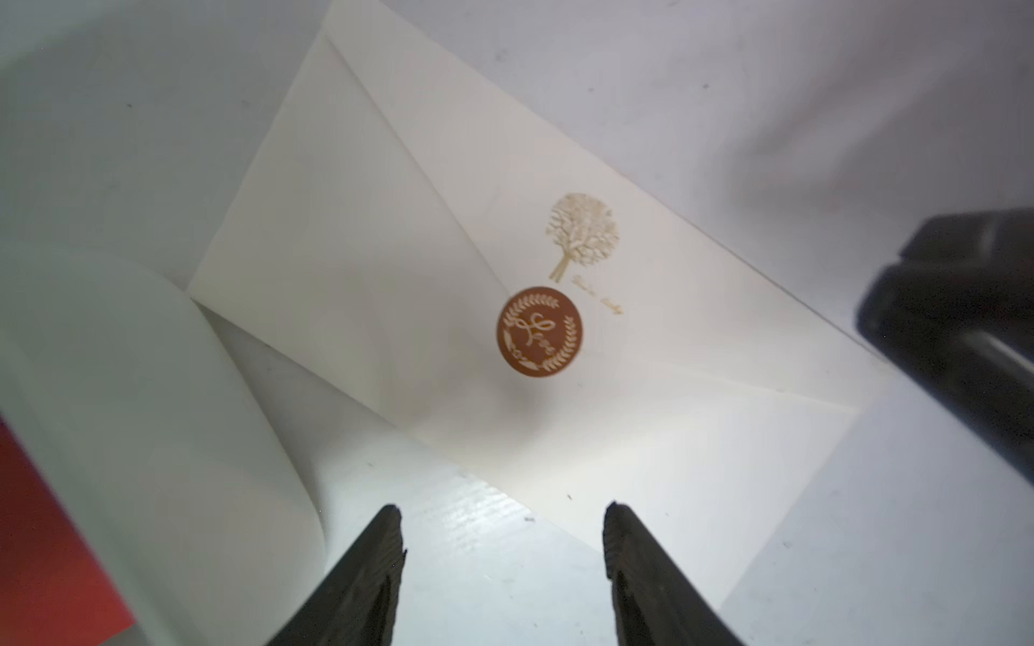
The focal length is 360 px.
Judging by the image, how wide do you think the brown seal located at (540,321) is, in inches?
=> 1.2 inches
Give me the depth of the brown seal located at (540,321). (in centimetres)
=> 12.5 centimetres
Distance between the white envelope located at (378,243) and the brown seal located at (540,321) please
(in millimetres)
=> 60 millimetres
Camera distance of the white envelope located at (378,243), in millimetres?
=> 122 millimetres
